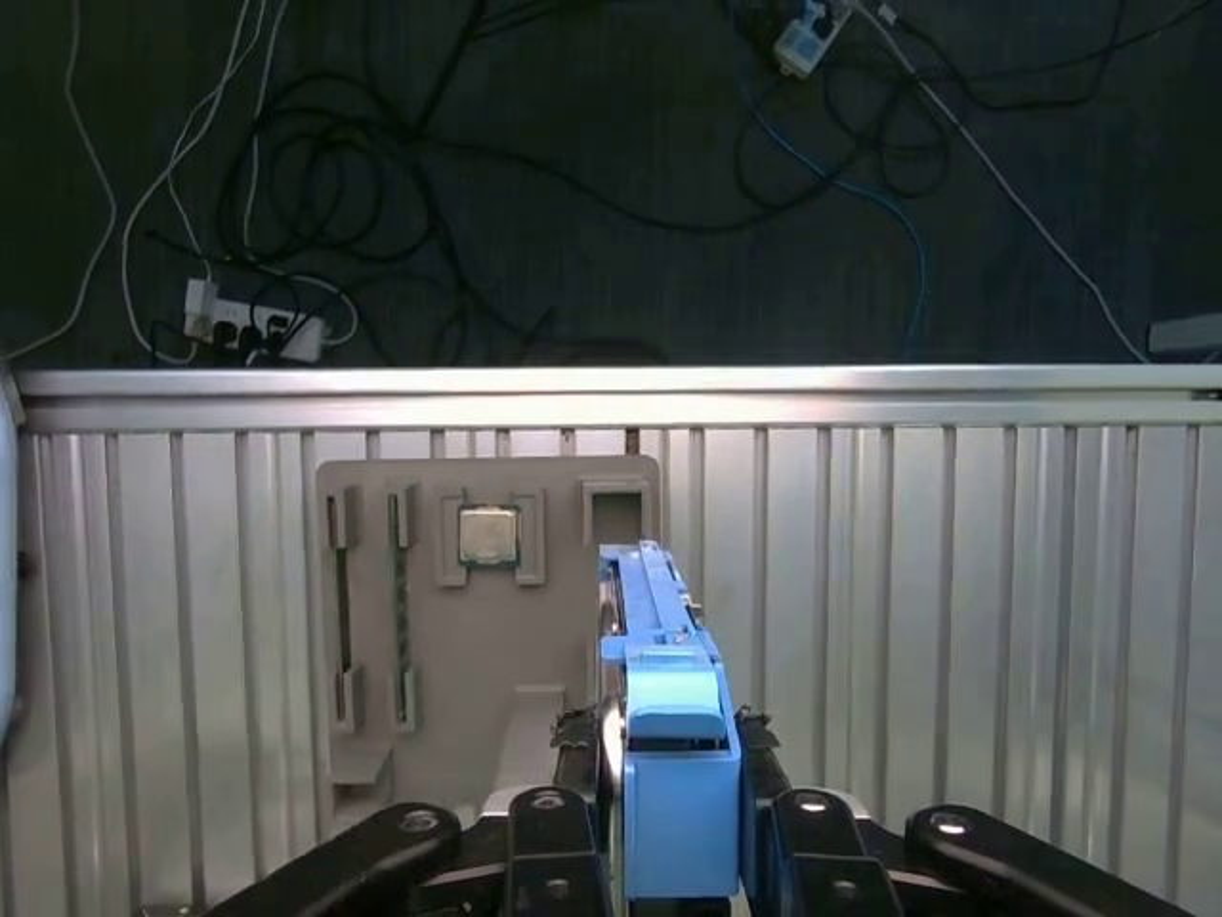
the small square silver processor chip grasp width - 0.035 m
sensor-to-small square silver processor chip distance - 0.445 m
